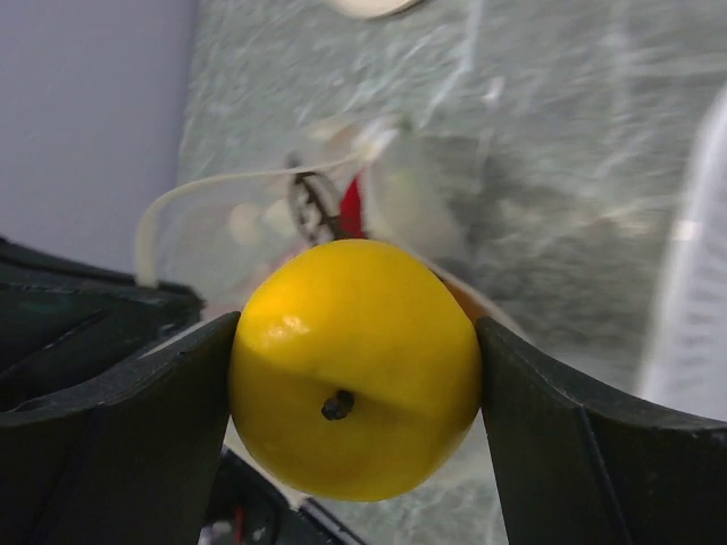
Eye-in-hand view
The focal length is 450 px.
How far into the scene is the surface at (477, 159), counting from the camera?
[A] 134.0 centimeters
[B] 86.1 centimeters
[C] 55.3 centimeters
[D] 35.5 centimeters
[D]

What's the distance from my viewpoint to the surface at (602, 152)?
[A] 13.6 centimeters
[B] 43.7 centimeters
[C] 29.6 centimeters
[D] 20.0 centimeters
[C]

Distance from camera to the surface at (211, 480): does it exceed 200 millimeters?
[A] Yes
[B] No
[B]

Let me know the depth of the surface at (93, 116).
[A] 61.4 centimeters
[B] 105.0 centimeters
[A]

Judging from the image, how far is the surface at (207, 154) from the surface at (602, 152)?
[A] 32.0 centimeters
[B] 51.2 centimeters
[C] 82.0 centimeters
[B]

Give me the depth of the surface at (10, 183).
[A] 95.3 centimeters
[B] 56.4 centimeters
[B]

